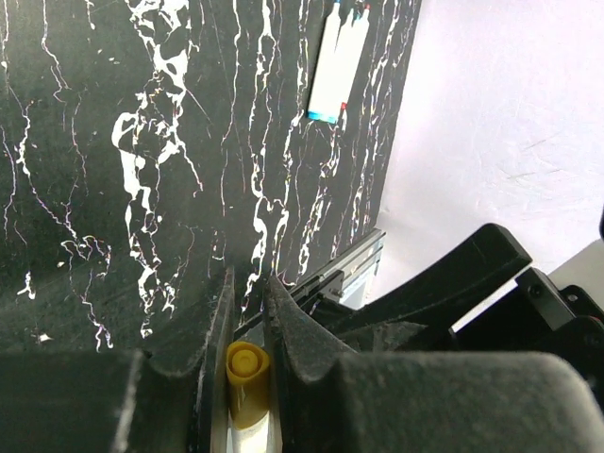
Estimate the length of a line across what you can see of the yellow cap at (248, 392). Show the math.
Actual span ≈ 2.2 cm
Edges: (248, 343), (248, 427)
Apparent span = 427 − 343 = 84 px
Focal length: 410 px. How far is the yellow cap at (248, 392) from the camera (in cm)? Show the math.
Depth = focal length × actual span ÷ apparent span = 410 × 2.2 ÷ 84 = 10.7 cm
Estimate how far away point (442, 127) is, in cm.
65.8
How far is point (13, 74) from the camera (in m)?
0.173
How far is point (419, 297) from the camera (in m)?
0.176
